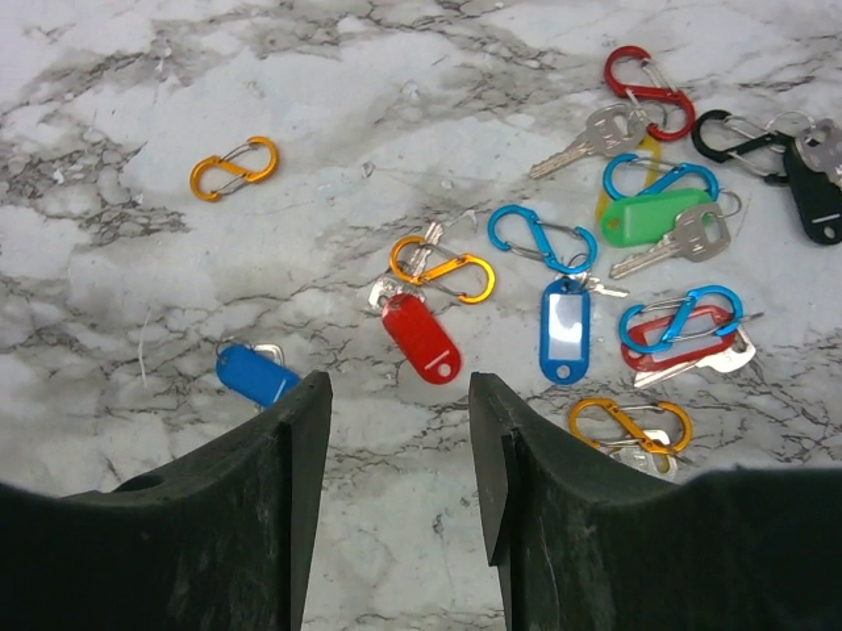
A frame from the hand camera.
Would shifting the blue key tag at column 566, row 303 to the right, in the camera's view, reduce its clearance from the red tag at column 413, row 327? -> No
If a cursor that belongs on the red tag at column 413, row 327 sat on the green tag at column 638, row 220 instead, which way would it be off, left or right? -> Right
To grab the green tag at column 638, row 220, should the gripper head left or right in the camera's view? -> Right
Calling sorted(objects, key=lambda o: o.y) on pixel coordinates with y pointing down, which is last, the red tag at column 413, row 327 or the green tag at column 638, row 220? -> The red tag
